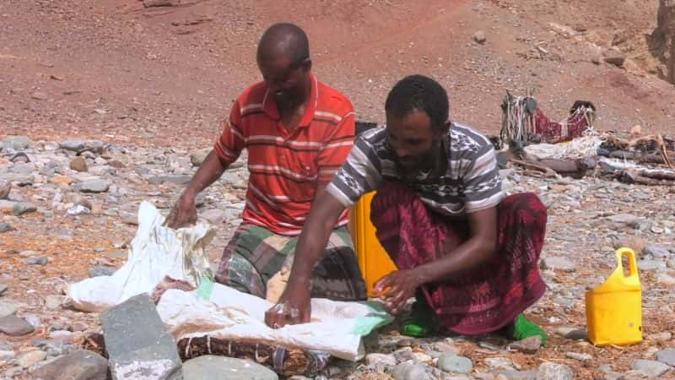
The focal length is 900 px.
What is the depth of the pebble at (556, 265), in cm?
489.1
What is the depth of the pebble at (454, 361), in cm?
319.9
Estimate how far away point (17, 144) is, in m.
7.965
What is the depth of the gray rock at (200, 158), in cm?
793.0
